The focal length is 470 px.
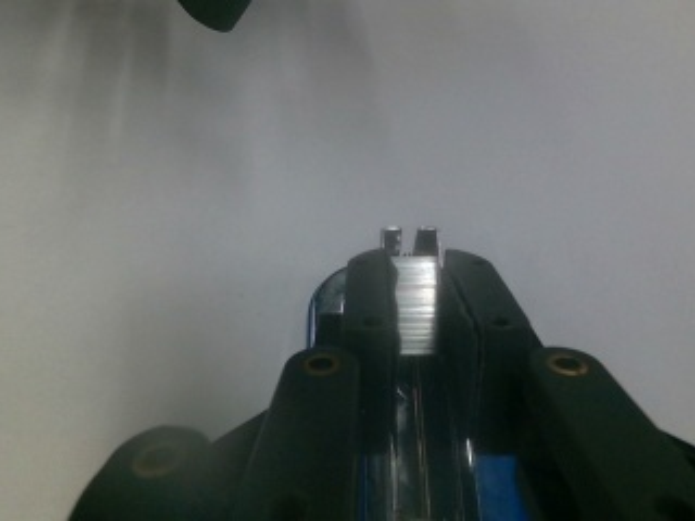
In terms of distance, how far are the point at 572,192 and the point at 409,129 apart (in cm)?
6.8

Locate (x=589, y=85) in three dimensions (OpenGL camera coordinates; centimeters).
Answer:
(10.6, 7.7, -20.1)

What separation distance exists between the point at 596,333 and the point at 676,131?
0.103 meters

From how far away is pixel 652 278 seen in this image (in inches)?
5.99

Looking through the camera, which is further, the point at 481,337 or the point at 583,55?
the point at 583,55

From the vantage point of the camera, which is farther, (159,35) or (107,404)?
(159,35)

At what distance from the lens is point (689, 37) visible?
0.214m

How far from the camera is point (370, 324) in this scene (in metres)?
0.077

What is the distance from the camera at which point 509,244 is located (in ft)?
0.530

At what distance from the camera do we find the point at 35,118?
0.667 feet

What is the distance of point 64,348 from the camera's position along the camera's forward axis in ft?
0.493

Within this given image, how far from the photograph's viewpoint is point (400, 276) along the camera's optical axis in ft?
0.307

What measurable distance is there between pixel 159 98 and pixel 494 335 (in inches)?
7.42

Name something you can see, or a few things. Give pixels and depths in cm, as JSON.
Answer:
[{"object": "silver ridged strip", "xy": [413, 311], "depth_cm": 9.1}]

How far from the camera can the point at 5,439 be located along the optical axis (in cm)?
13.7

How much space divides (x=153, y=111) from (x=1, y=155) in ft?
0.196

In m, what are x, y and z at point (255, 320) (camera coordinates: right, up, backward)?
(-0.029, -0.019, -0.152)

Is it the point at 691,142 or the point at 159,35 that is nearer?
the point at 691,142
